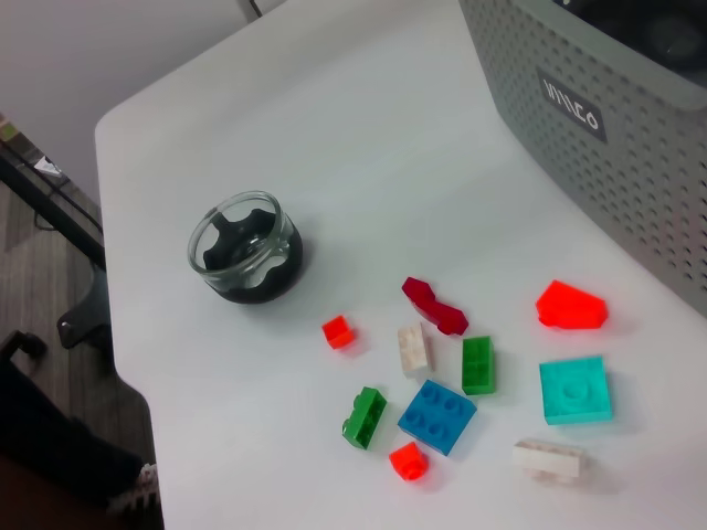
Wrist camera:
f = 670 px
- Which one is deeper in the image, the surface at 122,89 or the surface at 296,301? Answer in JSON.
- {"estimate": "surface at 122,89"}
- depth of the surface at 579,438
Give it in centimetres. Answer in JSON.
- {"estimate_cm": 32.9}
- Need the farther of the surface at 518,260 and the surface at 29,260 from the camera. Answer in JSON.
- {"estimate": "surface at 29,260"}
